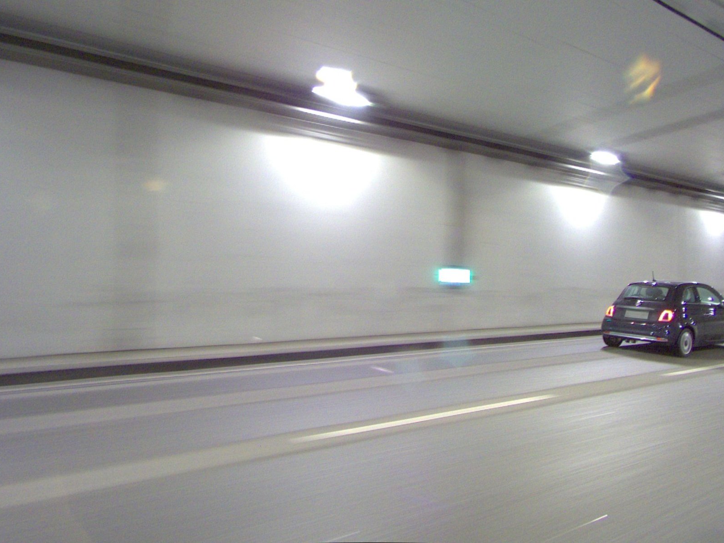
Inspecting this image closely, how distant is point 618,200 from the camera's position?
14.6m

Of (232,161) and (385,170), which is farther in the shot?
(385,170)

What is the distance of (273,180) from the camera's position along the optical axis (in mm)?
8916

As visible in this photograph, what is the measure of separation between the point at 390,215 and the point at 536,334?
4413 mm

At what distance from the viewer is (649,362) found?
7.33m

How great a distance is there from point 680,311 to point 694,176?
434 inches

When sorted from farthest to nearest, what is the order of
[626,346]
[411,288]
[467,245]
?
[467,245] → [411,288] → [626,346]

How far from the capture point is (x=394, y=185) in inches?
406

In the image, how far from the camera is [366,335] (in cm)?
905

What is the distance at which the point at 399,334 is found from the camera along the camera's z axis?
30.9 feet

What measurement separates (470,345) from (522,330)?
230 centimetres

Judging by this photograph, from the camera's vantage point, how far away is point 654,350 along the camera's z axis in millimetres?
8234

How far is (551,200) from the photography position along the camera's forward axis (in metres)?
13.0

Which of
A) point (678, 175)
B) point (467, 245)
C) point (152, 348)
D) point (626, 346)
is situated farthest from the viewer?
point (678, 175)

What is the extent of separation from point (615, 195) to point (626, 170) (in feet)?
3.07

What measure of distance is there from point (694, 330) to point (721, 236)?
12.5m

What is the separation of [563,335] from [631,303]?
2.18 meters

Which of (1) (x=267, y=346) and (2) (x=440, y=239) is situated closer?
(1) (x=267, y=346)

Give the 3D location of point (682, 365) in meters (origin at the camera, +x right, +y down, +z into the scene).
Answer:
(5.32, 1.49, 7.23)

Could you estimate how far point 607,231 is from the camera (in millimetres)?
14284

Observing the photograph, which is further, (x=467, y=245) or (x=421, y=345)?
(x=467, y=245)

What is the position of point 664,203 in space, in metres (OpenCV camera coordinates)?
(11.05, -2.37, 15.96)

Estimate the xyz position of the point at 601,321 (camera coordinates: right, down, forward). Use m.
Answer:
(4.74, 0.96, 8.69)
